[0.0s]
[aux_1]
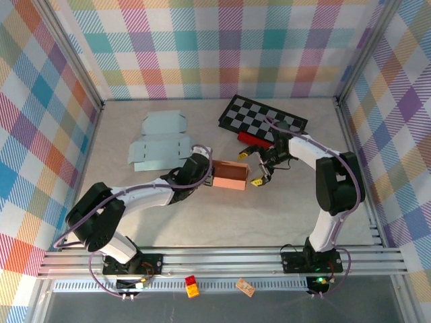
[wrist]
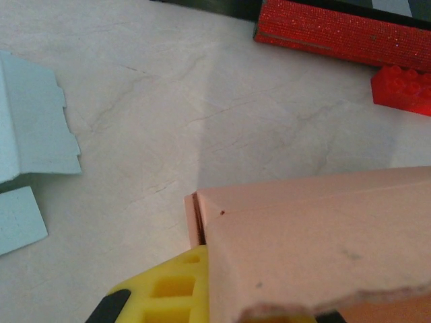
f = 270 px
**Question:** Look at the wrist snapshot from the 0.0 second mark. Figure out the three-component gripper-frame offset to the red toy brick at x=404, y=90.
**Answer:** Right by 17.6 cm; up by 2.6 cm; forward by 17.5 cm

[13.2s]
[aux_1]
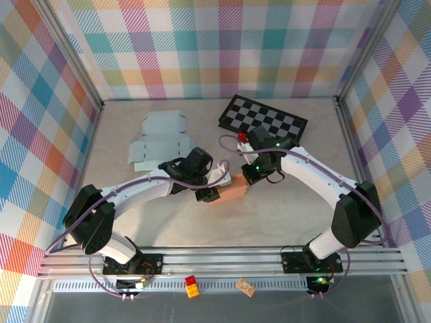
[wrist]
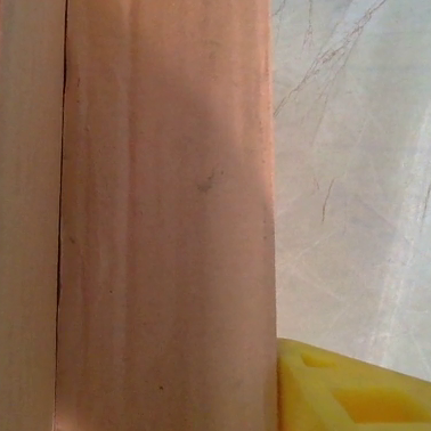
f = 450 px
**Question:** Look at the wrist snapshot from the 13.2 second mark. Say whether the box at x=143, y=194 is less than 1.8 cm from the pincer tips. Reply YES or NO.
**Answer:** NO

